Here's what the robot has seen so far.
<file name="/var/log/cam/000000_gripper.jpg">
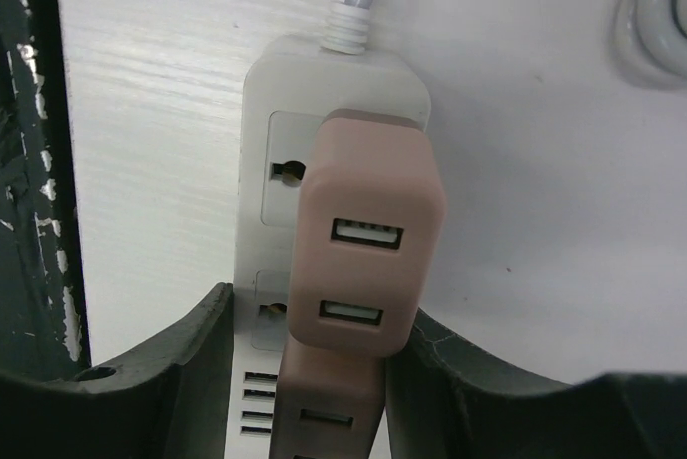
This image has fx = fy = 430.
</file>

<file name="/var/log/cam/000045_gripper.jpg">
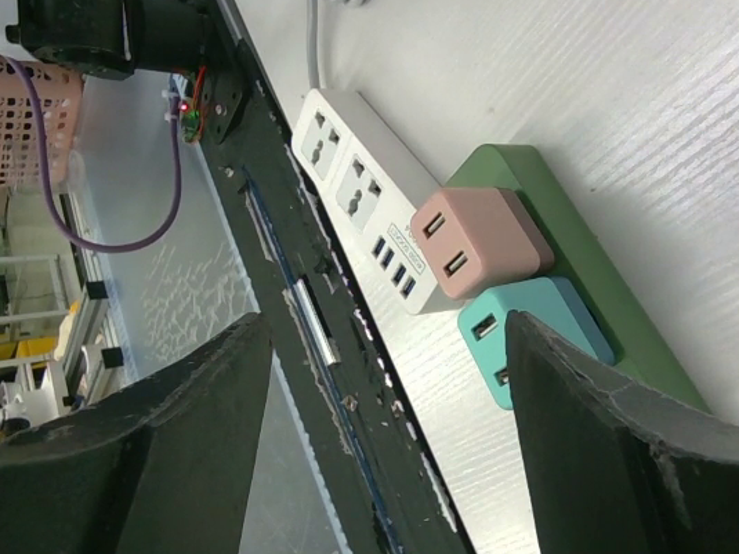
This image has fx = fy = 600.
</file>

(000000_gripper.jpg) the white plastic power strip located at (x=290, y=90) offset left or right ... left 0.4 cm
